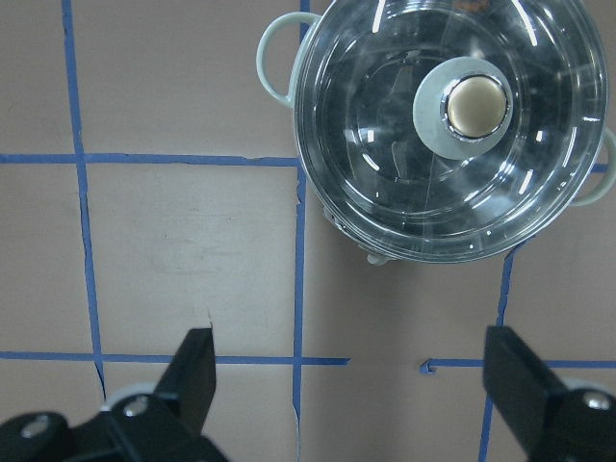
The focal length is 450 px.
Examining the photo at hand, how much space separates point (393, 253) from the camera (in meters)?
0.36

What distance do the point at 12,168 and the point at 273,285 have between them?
309mm

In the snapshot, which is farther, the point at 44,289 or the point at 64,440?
the point at 44,289

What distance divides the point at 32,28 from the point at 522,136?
48.0 centimetres

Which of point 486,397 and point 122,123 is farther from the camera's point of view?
point 486,397

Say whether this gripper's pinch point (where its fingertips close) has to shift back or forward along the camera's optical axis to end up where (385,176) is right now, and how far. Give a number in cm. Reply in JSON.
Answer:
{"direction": "forward", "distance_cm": 23.4}

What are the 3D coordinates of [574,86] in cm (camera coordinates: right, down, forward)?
(20.3, -11.3, 35.2)

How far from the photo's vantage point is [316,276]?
51.9cm

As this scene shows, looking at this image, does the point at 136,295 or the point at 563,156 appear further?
the point at 136,295

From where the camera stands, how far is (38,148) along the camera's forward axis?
47.8cm

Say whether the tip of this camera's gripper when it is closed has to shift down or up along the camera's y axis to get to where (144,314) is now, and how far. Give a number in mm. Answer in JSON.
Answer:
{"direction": "down", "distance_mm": 61}

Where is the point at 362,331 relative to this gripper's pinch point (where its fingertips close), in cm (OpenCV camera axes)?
(4.4, 8.3, 37.7)

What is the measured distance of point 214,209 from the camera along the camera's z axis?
49.8cm

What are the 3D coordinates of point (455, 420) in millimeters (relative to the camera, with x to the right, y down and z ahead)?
(176, 241, 567)

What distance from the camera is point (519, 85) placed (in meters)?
0.37

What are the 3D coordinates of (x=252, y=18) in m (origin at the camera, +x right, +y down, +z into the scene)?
(-0.064, -0.212, 0.452)

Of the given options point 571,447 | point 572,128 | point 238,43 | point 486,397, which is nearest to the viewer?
point 571,447

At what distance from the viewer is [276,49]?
1.512 ft

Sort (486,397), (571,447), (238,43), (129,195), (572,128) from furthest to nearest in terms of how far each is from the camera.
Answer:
(486,397) > (129,195) > (238,43) > (572,128) > (571,447)

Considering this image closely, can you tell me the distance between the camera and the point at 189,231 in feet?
1.65

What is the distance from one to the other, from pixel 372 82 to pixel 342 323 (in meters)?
0.28

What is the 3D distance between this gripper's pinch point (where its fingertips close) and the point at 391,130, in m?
0.26

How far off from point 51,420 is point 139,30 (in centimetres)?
44.8

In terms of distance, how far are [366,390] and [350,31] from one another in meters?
0.41

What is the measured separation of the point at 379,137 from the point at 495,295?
0.26 m

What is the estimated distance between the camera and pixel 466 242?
0.37m

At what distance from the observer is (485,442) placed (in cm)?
57.5
